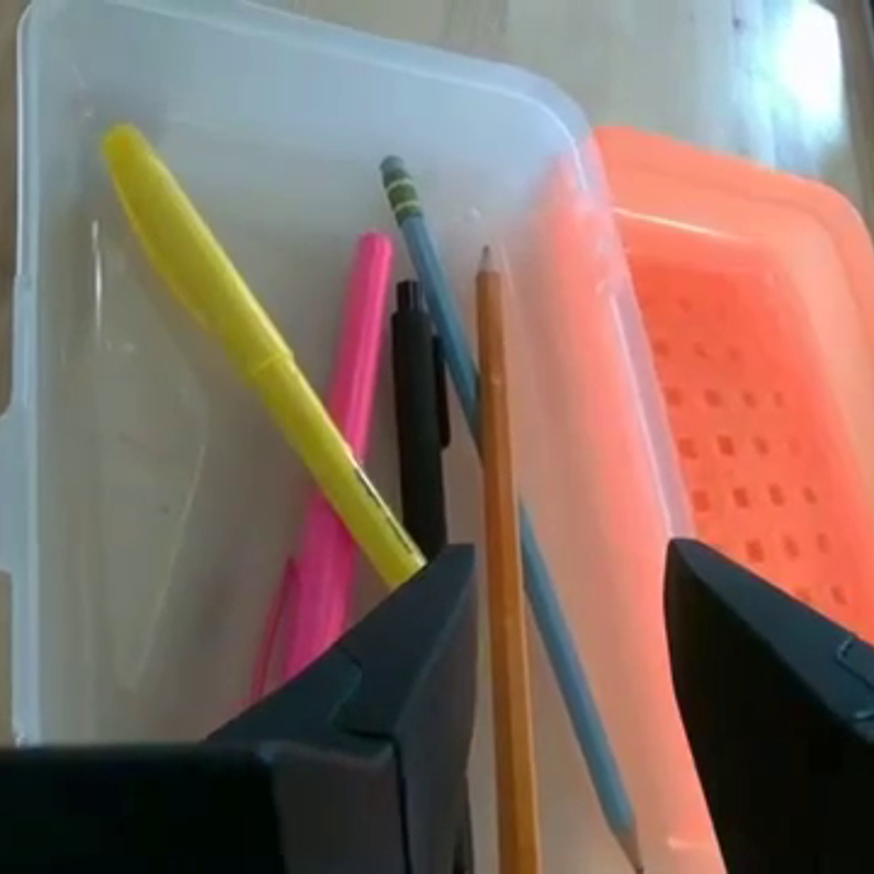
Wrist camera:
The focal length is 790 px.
What's the approach distance from the fingertips to the yellow pen? (in cm)
Answer: 6.9 cm.
Tool frame: the yellow pen's up/down offset from the tool axis? (in cm)
Answer: Up 3.8 cm.
aim check on the pink marker, tolerance 3 cm
Answer: Nope.
Let me know the depth of the pink marker. (in cm)
Answer: 15.4 cm.
If I wanted my jaws lined up with the yellow pen, how far would I slide sideways? (in cm)
Answer: Left 7.5 cm.
